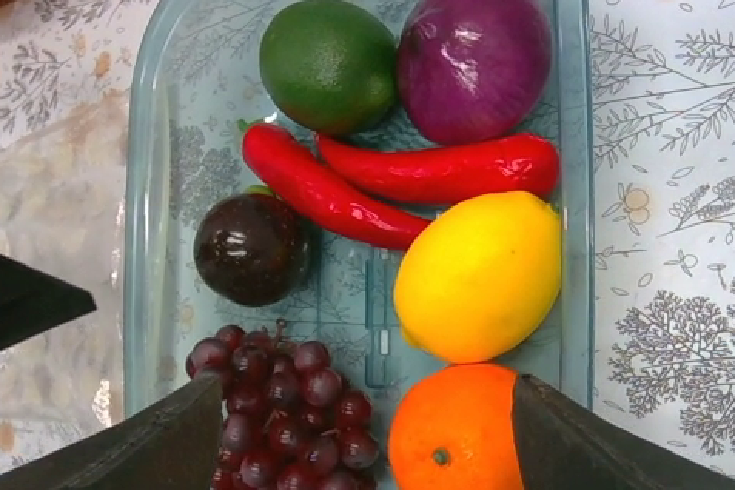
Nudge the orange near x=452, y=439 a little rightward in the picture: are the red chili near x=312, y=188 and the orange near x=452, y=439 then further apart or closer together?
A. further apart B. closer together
A. further apart
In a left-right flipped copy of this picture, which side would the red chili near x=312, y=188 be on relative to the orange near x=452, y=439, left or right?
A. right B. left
A. right
